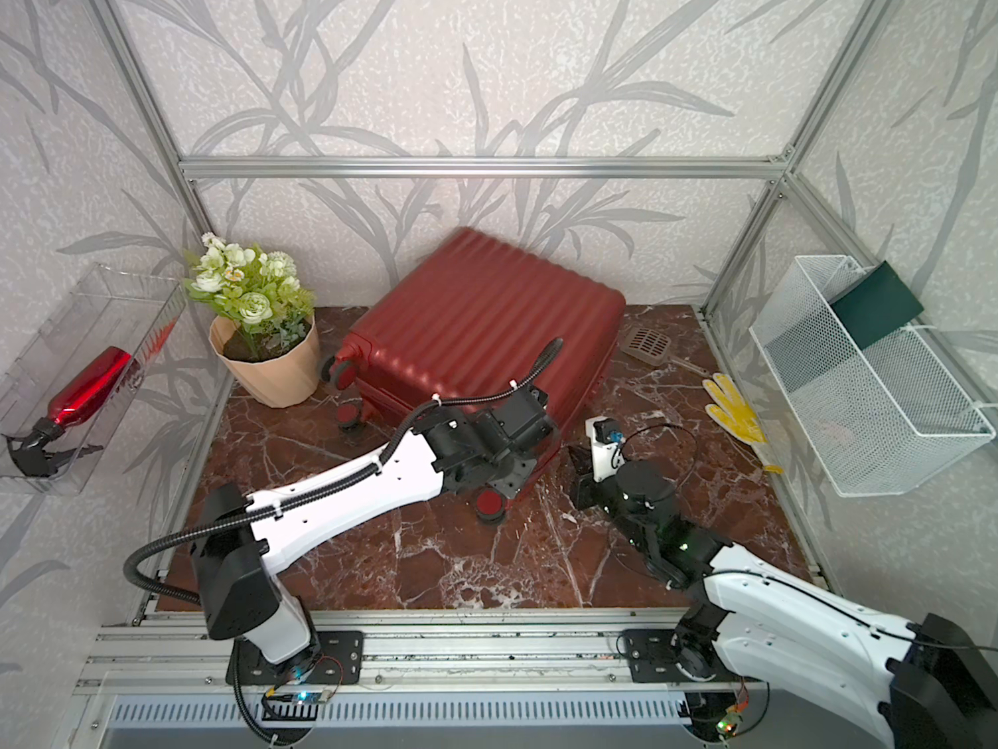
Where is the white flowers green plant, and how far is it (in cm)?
(272, 308), 87.1 cm
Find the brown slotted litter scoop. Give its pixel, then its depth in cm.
(649, 346), 112.8 cm
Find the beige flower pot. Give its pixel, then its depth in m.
(276, 364), 0.912 m
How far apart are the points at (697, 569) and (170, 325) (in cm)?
82.3
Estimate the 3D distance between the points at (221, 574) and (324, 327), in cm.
83.4
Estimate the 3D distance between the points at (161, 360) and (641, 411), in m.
0.980
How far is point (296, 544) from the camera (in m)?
0.433
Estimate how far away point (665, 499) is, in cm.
59.5
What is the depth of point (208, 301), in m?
0.851
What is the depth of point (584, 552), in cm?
85.9
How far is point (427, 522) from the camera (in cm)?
89.2
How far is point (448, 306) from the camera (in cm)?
90.0
